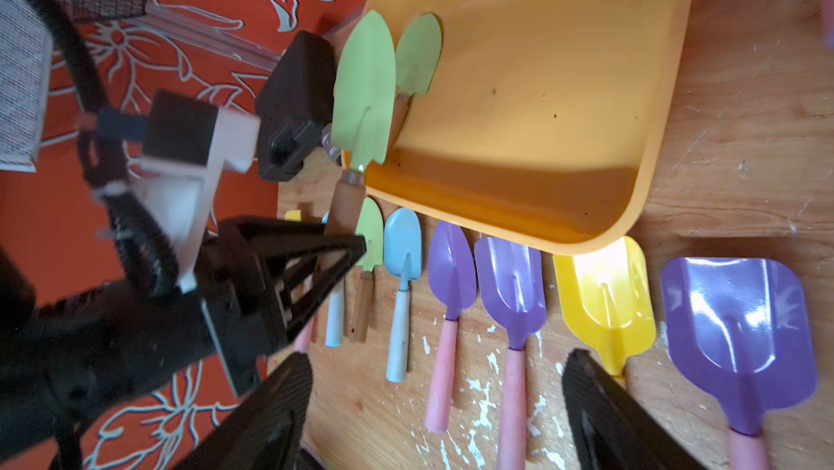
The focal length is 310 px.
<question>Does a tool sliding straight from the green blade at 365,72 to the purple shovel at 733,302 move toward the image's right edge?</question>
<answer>Yes.</answer>
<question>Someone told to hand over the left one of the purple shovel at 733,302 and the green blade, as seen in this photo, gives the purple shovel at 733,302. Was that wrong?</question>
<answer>Yes.</answer>
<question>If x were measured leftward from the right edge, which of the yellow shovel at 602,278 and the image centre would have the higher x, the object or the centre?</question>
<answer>The centre.</answer>
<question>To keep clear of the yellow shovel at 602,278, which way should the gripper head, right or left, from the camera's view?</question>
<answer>Left.</answer>
